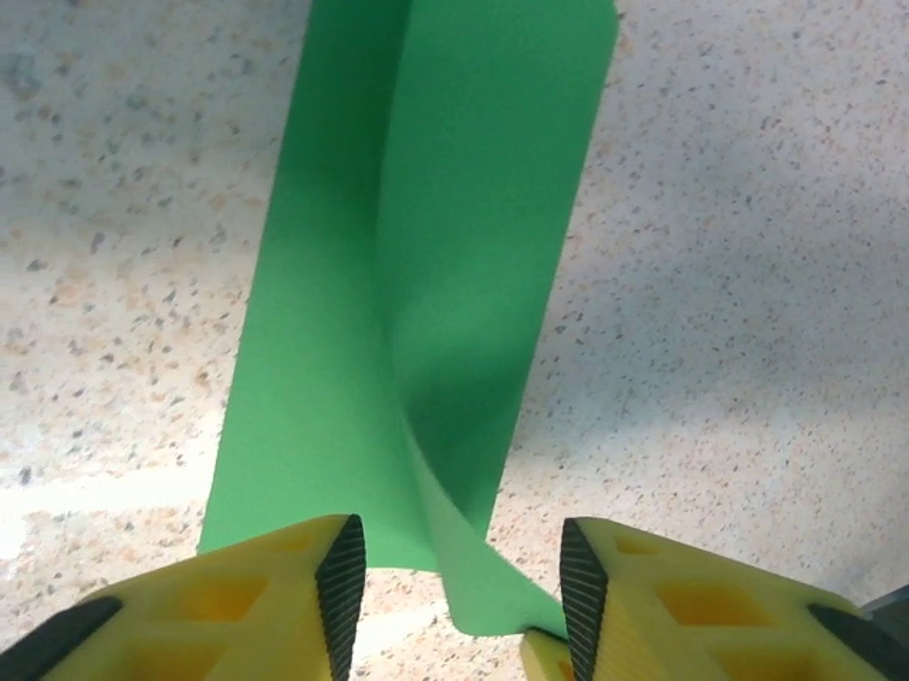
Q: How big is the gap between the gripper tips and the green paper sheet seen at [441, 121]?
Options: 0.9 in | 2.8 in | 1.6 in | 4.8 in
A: 4.8 in
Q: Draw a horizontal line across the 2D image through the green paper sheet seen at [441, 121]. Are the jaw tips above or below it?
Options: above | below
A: below
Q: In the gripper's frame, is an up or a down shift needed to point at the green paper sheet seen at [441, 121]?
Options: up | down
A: up
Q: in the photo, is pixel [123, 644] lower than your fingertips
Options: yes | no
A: yes
